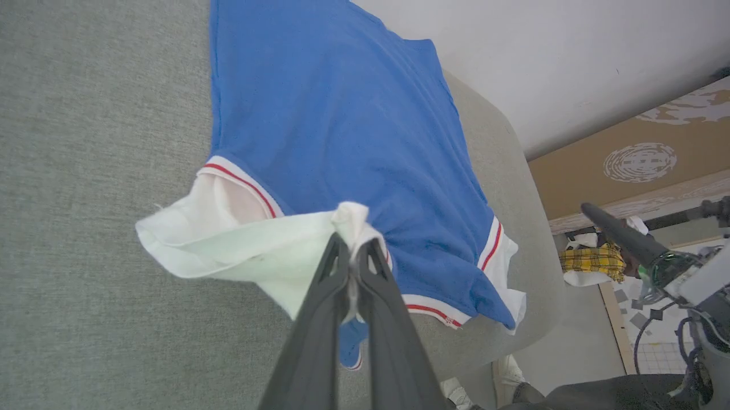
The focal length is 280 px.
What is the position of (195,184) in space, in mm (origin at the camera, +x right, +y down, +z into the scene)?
(-95, -7, 159)

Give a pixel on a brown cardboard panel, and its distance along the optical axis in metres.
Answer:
(627, 171), 0.872 metres

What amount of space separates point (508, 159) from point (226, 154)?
52.9cm

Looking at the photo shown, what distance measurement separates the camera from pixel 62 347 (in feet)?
0.404

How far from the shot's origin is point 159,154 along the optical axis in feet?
0.549

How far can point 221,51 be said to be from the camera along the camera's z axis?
0.694 feet

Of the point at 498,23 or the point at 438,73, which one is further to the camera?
the point at 498,23

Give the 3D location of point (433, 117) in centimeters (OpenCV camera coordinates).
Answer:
(9.2, -10.5, 36.8)

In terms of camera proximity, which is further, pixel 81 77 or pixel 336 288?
pixel 81 77

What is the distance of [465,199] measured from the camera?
349 mm

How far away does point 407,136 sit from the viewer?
314 mm

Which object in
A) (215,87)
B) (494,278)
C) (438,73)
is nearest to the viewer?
(215,87)

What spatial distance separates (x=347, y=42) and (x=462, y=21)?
16.50 inches

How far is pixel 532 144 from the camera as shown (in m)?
1.110

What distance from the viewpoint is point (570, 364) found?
1194 millimetres

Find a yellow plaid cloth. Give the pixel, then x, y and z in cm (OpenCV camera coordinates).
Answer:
(593, 258), at (106.2, 28.3, 125.9)

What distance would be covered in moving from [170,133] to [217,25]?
0.343 feet

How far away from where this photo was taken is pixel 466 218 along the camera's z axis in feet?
1.101

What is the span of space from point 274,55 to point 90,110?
5.35 inches
